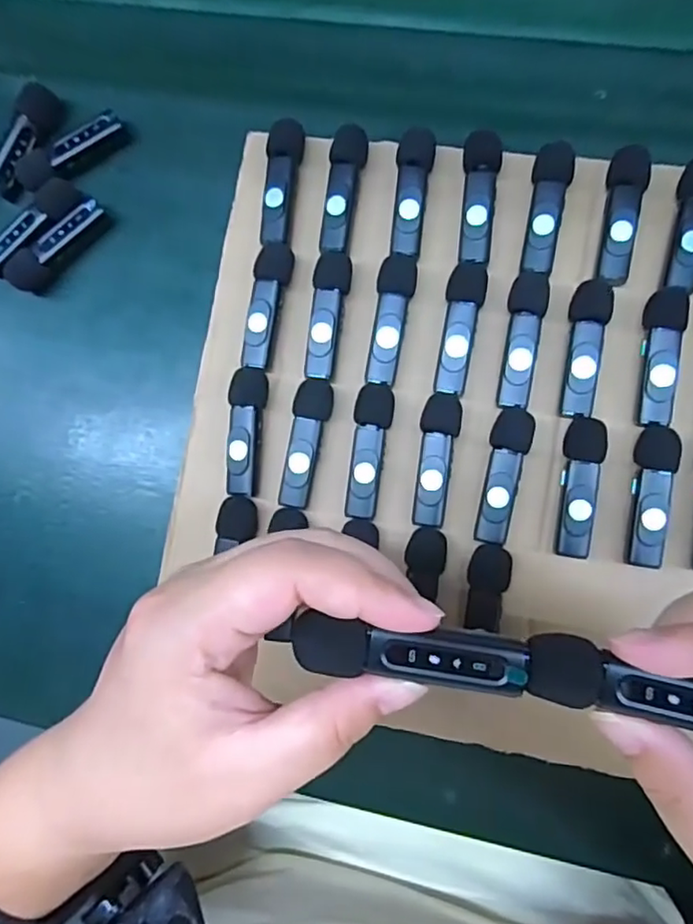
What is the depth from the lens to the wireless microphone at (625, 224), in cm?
29.2
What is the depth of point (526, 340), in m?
0.289
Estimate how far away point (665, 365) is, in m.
0.280
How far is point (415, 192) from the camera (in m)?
0.299
